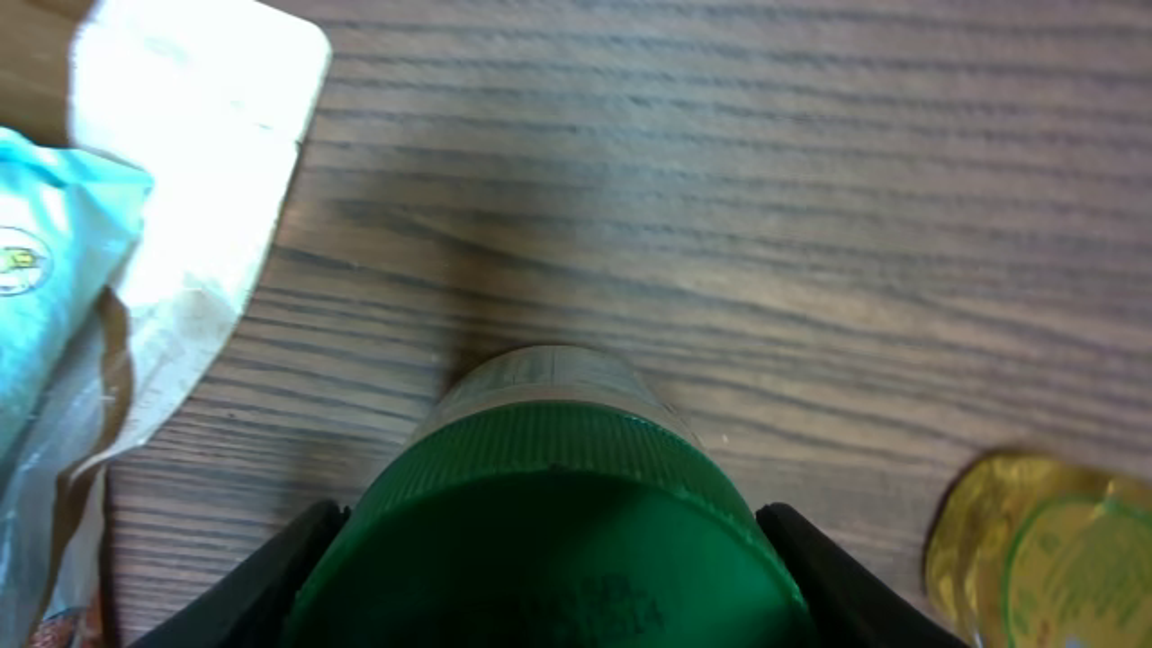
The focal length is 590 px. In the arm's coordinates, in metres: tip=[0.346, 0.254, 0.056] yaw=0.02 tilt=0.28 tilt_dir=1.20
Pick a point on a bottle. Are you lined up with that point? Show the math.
Bottle: pixel (1037, 558)
Spot straight below the gripper: (545, 414)
Gap right in the image: about 0.117 m
Gap up in the image: about -0.029 m
Image right, in the arm's axes = (cos(yaw), sin(yaw)) = (cos(0.02), sin(0.02)) = (1.000, 0.020)
Image up, in the arm's axes = (-sin(yaw), cos(yaw)) = (-0.020, 1.000)
Move = gap right * image right + gap up * image up = 0.117 * (1.000, 0.020) + (-0.029) * (-0.020, 1.000) = (0.118, -0.027) m
Target = tip + move = (0.346, 0.254) + (0.118, -0.027) = (0.464, 0.227) m
Length of the move = sqrt(0.118^2 + (-0.027)^2) = 0.121 m
Lined up (within 0.02 m)? 0.121 >= 0.02, so no
